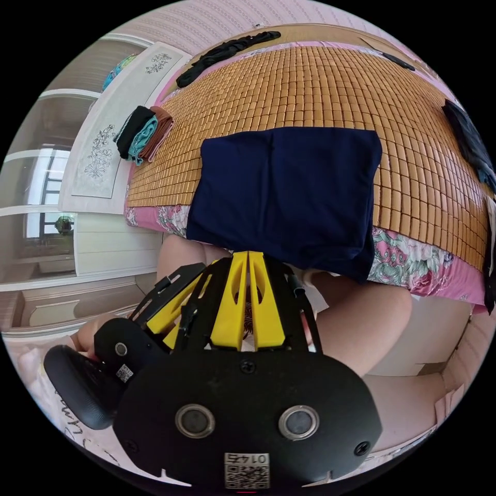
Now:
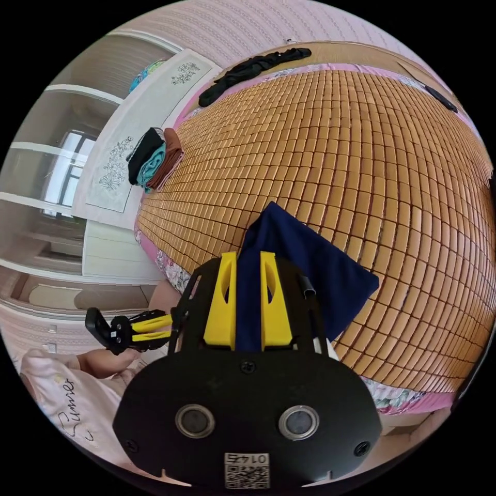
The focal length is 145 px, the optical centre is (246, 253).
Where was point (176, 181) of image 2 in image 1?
[170, 144]
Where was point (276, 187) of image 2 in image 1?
[272, 117]
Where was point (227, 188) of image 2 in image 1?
[228, 128]
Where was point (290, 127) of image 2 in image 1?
[274, 84]
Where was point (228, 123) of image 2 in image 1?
[216, 90]
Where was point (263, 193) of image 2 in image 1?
[263, 123]
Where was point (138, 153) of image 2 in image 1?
[127, 129]
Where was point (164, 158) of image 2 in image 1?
[156, 127]
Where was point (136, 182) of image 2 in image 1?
[128, 155]
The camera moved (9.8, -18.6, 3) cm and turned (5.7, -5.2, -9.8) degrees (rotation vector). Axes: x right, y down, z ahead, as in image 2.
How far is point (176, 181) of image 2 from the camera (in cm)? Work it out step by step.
Same point in image 1: (170, 144)
Lens distortion: too large to triangulate
Depth ≈ 59.5 cm
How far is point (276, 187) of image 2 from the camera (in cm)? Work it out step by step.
Same point in image 1: (272, 117)
Lens distortion: too large to triangulate
Depth ≈ 29.6 cm
